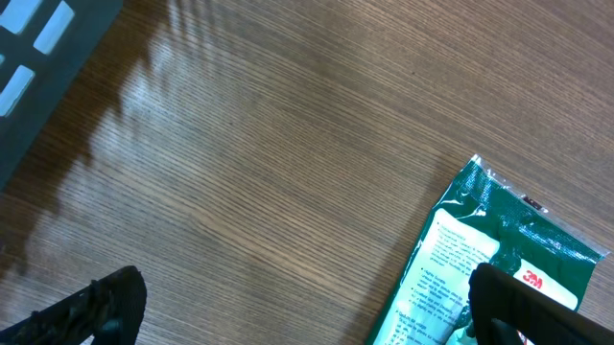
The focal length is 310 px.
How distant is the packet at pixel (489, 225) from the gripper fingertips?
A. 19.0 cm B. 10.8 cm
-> A
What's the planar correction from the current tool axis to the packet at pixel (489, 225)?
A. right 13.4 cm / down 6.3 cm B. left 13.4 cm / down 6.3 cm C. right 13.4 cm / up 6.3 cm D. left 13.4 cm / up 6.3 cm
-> A
